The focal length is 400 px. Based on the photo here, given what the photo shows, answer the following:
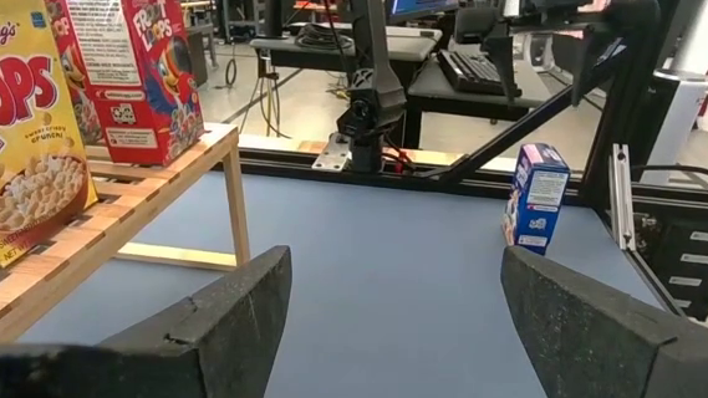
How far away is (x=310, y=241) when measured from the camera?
51.6cm

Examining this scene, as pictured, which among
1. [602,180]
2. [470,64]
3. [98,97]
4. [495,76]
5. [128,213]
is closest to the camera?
[128,213]

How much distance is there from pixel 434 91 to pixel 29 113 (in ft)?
2.95

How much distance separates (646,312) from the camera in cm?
6.7

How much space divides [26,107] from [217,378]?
204 mm

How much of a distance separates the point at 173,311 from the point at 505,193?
2.029 ft

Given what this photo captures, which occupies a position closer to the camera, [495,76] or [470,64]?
[495,76]

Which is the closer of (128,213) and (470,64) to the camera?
(128,213)

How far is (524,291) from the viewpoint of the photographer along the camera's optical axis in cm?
9.3

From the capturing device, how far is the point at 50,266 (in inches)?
7.84

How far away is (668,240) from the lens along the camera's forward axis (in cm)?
60.0

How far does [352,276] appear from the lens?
46.0 cm

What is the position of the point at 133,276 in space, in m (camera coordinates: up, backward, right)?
(-0.087, -0.453, -0.245)

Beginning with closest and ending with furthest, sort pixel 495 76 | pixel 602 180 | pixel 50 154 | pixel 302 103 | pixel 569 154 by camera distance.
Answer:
pixel 50 154 → pixel 602 180 → pixel 495 76 → pixel 569 154 → pixel 302 103

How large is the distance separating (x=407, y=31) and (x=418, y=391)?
1.21 m

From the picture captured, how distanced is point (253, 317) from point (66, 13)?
271 millimetres

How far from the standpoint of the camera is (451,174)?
24.88 inches

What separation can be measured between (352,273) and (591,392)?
40.1cm

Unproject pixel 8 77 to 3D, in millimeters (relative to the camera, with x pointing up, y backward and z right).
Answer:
(56, -186, -159)

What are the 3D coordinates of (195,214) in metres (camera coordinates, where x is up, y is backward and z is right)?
(-0.021, -0.565, -0.220)

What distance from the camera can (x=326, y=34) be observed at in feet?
3.45

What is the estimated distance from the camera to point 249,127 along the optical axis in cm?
325.6

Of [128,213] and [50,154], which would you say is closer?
[50,154]
